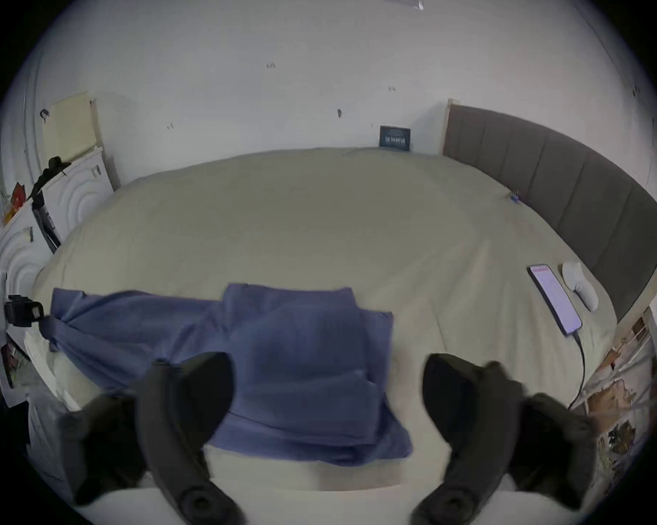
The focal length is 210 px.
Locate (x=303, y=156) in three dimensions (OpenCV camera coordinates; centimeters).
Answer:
(-10.5, -43.9, 77.0)

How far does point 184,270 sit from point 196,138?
1.033 m

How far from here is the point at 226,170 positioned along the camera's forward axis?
27.17 inches

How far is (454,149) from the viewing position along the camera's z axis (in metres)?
0.786

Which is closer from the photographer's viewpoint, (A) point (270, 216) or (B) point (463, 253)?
(B) point (463, 253)

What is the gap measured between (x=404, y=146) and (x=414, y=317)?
1.082 metres

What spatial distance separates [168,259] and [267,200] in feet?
0.834

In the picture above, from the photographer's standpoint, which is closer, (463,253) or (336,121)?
(463,253)

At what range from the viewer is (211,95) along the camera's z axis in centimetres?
71.4

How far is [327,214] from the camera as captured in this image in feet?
1.306

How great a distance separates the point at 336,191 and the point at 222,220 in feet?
0.902

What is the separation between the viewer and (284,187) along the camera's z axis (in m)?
0.507

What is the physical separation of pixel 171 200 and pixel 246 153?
0.608 m

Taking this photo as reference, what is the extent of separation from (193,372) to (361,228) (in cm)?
33.4

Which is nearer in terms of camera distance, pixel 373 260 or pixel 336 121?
pixel 373 260

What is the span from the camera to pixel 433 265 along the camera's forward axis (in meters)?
0.291

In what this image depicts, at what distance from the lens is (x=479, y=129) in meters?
0.582

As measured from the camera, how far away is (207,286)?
0.267m

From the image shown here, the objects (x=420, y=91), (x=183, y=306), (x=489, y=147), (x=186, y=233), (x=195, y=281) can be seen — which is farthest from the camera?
(x=420, y=91)

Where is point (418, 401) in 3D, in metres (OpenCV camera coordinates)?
(0.089, 0.138, 0.161)

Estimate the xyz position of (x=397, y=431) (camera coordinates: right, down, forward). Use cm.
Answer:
(6.2, 15.5, 13.8)

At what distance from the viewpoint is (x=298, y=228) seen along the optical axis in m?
0.365

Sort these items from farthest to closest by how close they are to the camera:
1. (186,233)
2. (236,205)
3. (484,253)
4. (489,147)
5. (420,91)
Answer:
(420,91) > (489,147) > (236,205) > (186,233) > (484,253)
